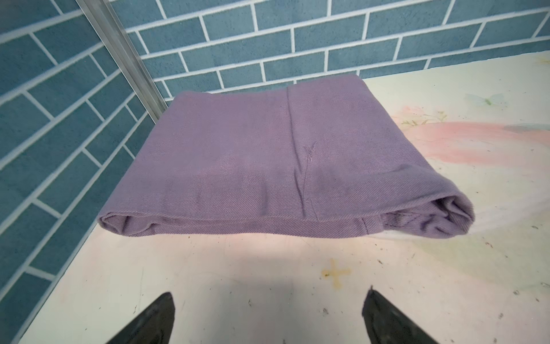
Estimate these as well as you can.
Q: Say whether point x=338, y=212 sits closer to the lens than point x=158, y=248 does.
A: Yes
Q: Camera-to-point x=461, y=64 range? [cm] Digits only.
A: 36.1
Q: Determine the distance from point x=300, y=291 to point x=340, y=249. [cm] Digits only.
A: 5.0
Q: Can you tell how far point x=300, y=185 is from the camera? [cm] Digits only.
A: 18.9
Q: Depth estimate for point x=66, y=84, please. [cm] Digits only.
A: 28.2
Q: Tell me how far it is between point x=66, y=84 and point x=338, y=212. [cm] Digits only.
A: 40.6
